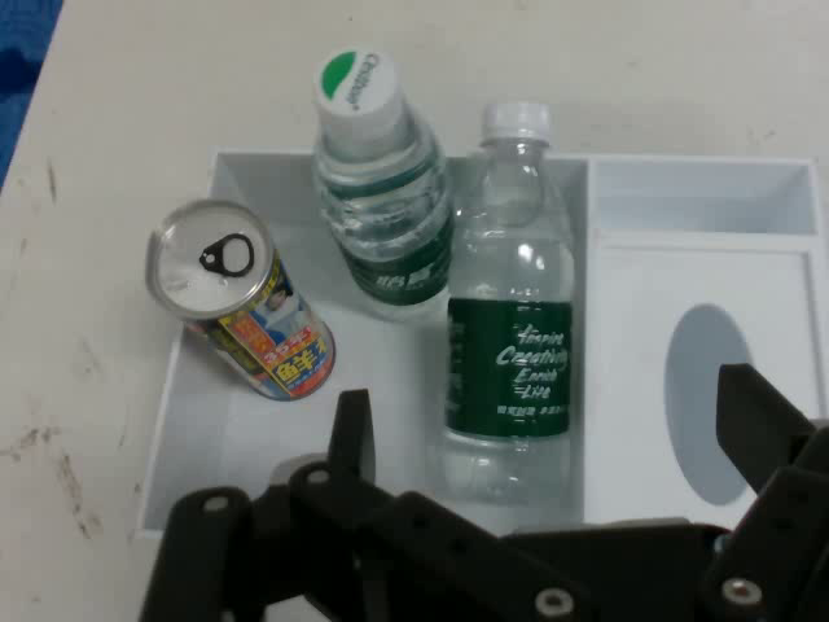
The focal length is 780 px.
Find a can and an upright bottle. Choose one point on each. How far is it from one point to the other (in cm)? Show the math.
Can: pixel (242, 318), depth: about 32.4 cm
Upright bottle: pixel (386, 195), depth: about 30.7 cm
Gap across the image: about 7.7 cm
Depth gap = 32.4 - 30.7 = 1.7 cm
Distance = sqrt(gap across the image^2 + depth gap^2) = sqrt(7.7^2 + 1.7^2) = 7.9 cm
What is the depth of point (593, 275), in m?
0.368
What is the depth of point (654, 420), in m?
0.403
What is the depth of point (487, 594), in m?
0.096
